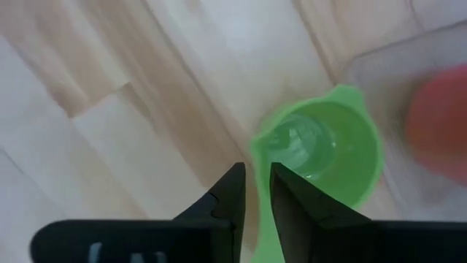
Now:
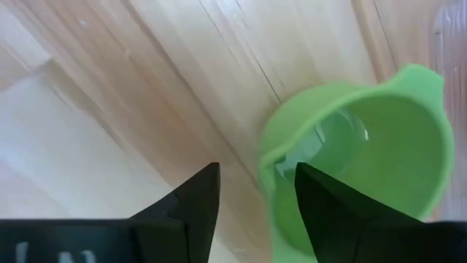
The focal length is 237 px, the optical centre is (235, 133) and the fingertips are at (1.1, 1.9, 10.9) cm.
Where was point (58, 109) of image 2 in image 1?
[127, 114]
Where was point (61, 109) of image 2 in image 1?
[129, 114]
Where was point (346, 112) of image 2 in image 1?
[309, 117]
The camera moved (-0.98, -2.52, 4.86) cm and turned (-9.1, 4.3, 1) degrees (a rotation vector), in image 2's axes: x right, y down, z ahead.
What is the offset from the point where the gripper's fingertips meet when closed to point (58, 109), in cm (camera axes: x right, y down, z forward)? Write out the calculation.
Same point in image 1: (127, 114)
Lens distortion: small
Corrected for the turn = (127, 114) rotated by (9.1, -4.3, -1) degrees = (101, 76)
Disparity in x = 101 - 58 = 43 px
Pixels from centre = 101 - 235 = -134 px
Depth = (focal length × move right - pixels from centre × move ahead) / disparity = (237 × (-0.98) - (-134) × 4.86) / 43 = (-232.26 - (-651.24)) / 43 = 418.98 / 43 = 9.7 cm
Right of the camera = (x - centre x) × depth / focal length = (58 - 235) × 9.7 / 237 = -7.2 cm
Down from the camera = (y - centre y) × depth / focal length = (109 - 133) × 9.7 / 237 = -1.0 cm
Offset = (right, down, depth) - fingertips = (-7.2, -1.0, 9.7) - (1.1, 1.9, 10.9) = (-8.3, -2.9, -1.2) cm
If I closed now, would that point be between the fingertips? no
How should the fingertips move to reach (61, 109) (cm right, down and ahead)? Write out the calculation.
Same point in image 1: (129, 114)
Lens distortion: small
Corrected for the turn = (129, 114) rotated by (9.1, -4.3, -1) degrees = (103, 76)
Disparity in x = 103 - 61 = 42 px
Pixels from centre = 103 - 235 = -132 px
Depth = (focal length × move right - pixels from centre × move ahead) / disparity = (237 × (-0.98) - (-132) × 4.86) / 42 = (-232.26 - (-641.52)) / 42 = 409.26 / 42 = 9.7 cm
Right of the camera = (x - centre x) × depth / focal length = (61 - 235) × 9.7 / 237 = -7.1 cm
Down from the camera = (y - centre y) × depth / focal length = (109 - 133) × 9.7 / 237 = -1.0 cm
Offset = (right, down, depth) - fingertips = (-7.1, -1.0, 9.7) - (1.1, 1.9, 10.9) = (-8.2, -2.9, -1.2) cm
If I closed now, would that point be between the fingertips? no
